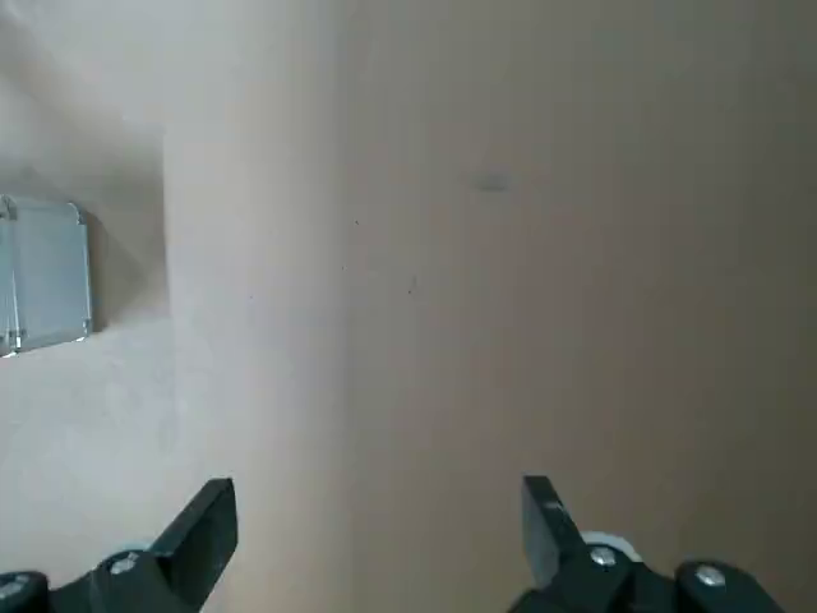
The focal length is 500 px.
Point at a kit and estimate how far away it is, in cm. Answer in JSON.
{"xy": [45, 271], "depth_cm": 52.0}
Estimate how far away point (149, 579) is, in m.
0.091
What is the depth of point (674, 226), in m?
0.574
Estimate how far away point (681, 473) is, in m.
0.604
